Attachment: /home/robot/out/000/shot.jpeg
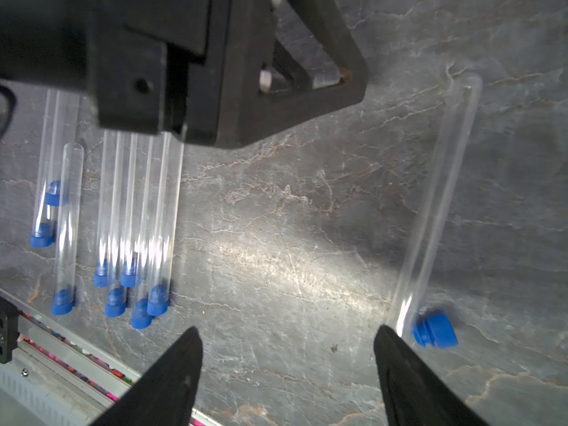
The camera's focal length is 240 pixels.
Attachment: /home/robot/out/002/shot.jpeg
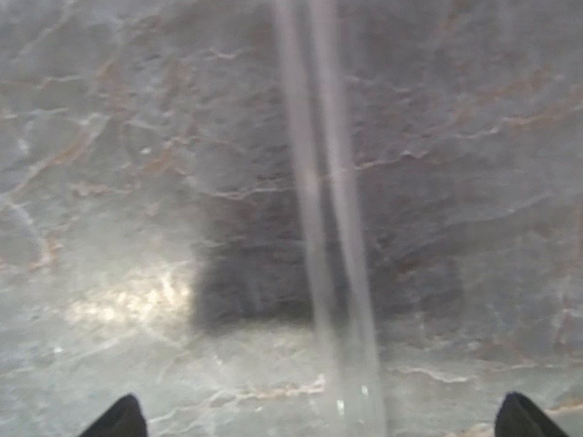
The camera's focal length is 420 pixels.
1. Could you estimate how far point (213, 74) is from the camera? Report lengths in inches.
3.9 inches.
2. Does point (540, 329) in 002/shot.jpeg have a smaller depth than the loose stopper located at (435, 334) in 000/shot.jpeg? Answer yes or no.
Yes.
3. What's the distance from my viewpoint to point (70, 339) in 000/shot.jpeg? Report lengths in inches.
10.5 inches.
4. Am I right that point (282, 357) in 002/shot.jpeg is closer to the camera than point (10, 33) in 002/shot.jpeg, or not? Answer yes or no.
No.
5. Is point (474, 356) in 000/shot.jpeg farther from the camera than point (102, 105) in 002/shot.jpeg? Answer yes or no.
Yes.
